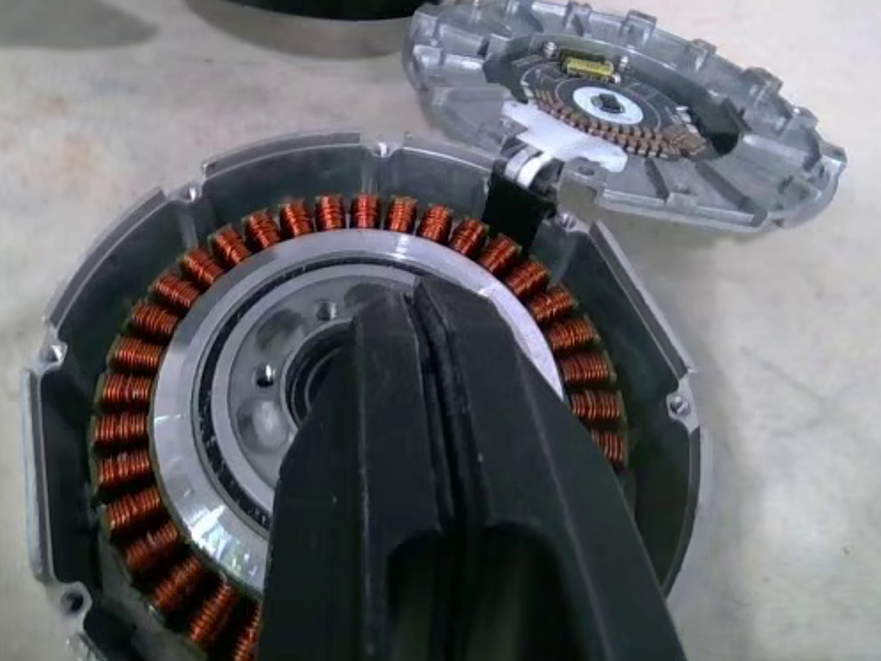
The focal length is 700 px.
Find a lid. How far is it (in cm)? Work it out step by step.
Position in the image: (683, 135)
Edge pixels: (404, 49), (841, 170)
Apparent size = sqrt((841 - 404)^2 + (170 - 49)^2) = 453 px
Real size ≈ 9.9 cm
Depth = focal length * real size / apparent size = 700 * 9.9 / 453 = 15.3 cm
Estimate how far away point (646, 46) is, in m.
0.176
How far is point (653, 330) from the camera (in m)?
0.117
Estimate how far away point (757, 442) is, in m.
0.123
